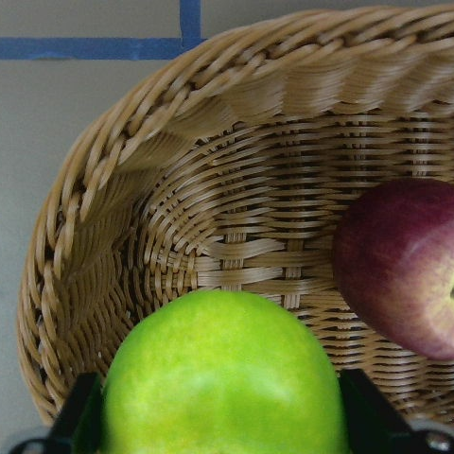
Let me know the depth of the green apple @ (211, 350).
1: 13 cm 2: 7 cm
1: 13 cm
In the wrist camera image, does the gripper need to move up or down to point straight at the green apple @ (211, 350)?
1: down 2: up
2: up
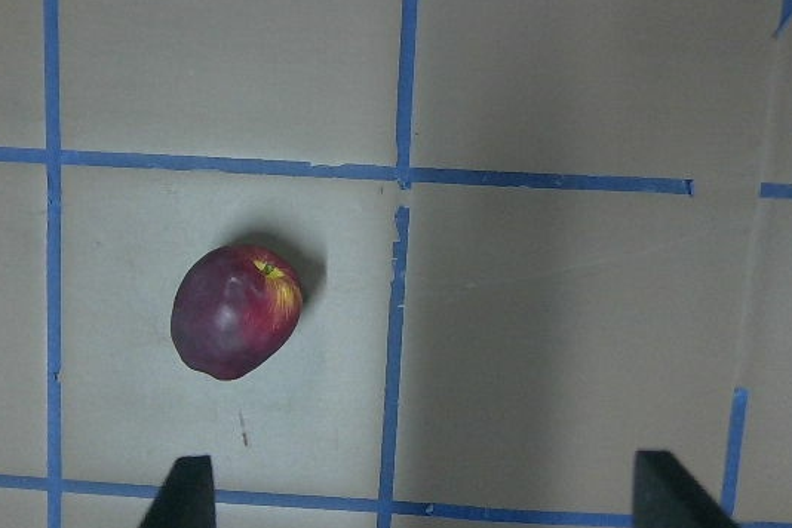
Let me know the depth of the dark red apple @ (233, 309).
1: 190 cm 2: 88 cm 3: 19 cm 4: 41 cm
4: 41 cm
